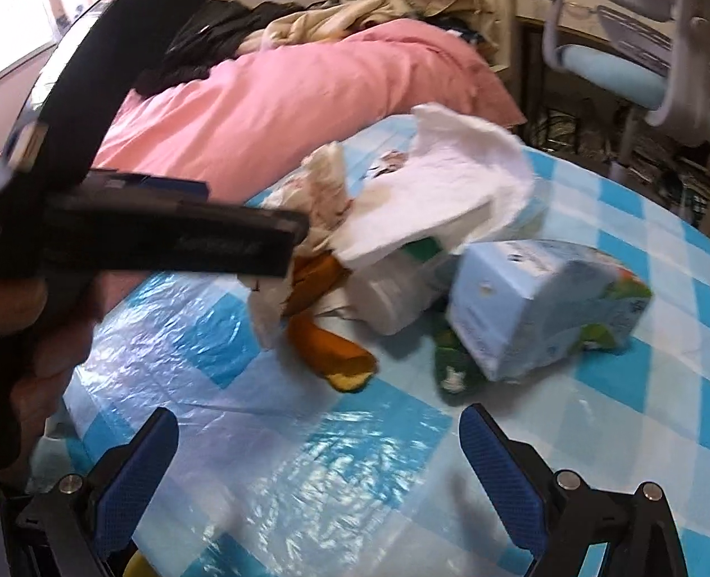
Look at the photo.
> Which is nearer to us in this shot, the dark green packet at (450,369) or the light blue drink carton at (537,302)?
the light blue drink carton
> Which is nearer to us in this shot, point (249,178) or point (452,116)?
point (452,116)
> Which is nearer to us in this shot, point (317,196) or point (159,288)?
point (317,196)
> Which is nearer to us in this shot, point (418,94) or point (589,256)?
point (589,256)
